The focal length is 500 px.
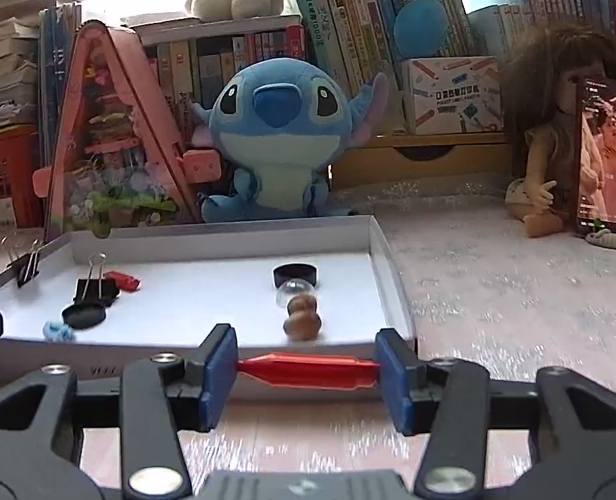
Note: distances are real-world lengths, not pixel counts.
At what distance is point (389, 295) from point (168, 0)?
660mm

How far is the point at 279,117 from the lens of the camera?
1.583ft

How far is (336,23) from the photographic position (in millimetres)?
626

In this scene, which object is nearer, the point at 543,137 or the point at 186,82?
the point at 543,137

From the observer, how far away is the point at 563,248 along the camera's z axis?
1.401 ft

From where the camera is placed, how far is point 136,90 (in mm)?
480

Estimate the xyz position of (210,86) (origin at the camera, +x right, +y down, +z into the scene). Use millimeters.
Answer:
(-129, -216, 632)

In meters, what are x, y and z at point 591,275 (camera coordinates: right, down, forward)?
(0.234, 0.025, 0.370)

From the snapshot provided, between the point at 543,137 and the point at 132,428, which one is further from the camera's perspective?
the point at 543,137

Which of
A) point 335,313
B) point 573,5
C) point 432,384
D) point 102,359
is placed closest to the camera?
point 432,384

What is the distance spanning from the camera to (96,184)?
0.518 meters

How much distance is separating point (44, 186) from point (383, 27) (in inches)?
18.98

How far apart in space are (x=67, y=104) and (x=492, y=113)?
50.9 centimetres

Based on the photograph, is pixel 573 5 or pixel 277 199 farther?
pixel 573 5

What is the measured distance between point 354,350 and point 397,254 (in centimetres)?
22.5

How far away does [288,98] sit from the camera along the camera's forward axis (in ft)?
1.571

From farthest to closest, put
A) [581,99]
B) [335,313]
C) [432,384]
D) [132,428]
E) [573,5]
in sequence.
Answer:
[573,5]
[581,99]
[335,313]
[432,384]
[132,428]

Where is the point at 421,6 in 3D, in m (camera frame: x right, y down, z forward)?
(0.145, -0.308, 0.576)

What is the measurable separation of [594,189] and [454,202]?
176mm

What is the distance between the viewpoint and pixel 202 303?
1.224ft

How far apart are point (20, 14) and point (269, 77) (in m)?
0.416

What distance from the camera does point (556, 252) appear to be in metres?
0.424

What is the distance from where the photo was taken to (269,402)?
254mm
